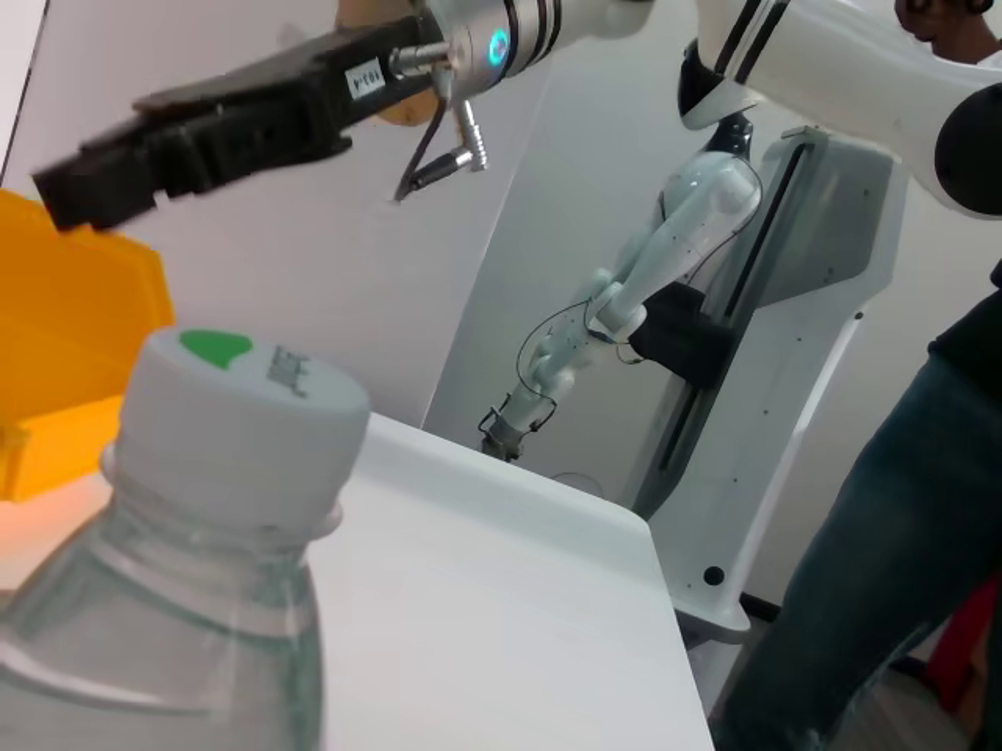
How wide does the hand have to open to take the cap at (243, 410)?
3.1 cm
